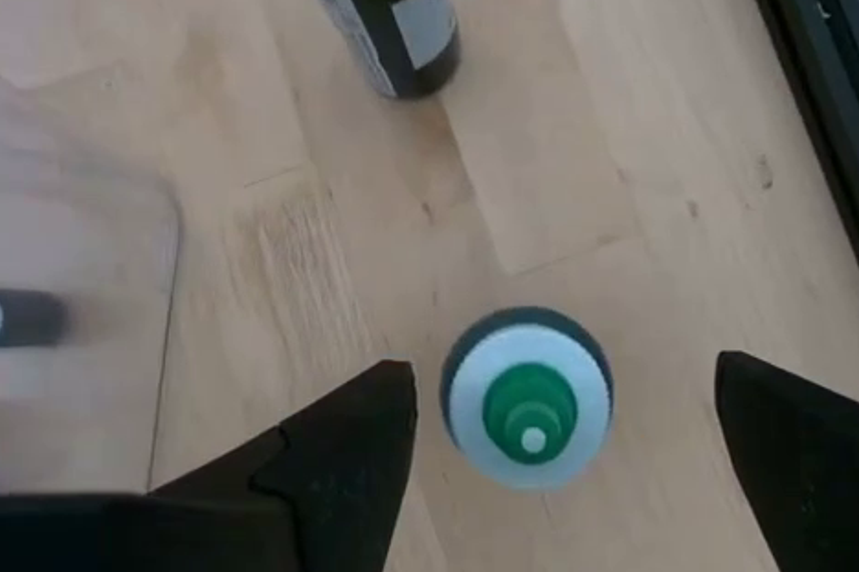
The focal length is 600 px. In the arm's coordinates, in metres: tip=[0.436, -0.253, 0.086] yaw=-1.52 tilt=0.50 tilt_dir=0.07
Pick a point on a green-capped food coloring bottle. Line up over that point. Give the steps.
Green-capped food coloring bottle: at (531, 404)
Going straight down, the gripper lands at: (567, 372)
Gap right in the picture ≈ -0.007 m
Gap up in the picture ≈ -0.005 m
Picture right, in the arm's axes = (cos(yaw), sin(yaw)) = (cos(-1.52), sin(-1.52)) = (0.051, -0.999)
Picture up, in the arm's axes = (-sin(yaw), cos(yaw)) = (0.999, 0.051)
Move = gap right · picture right + gap up · picture up = -0.007 · (0.051, -0.999) + (-0.005) · (0.999, 0.051) = (-0.005, 0.007) m
Target = tip + move = (0.436, -0.253) + (-0.005, 0.007) = (0.431, -0.246) m
Length of the move = √((-0.005)² + 0.007²) = 0.009 m
Lined up to begin with (within 0.02 m)? 0.009 < 0.02, so yes
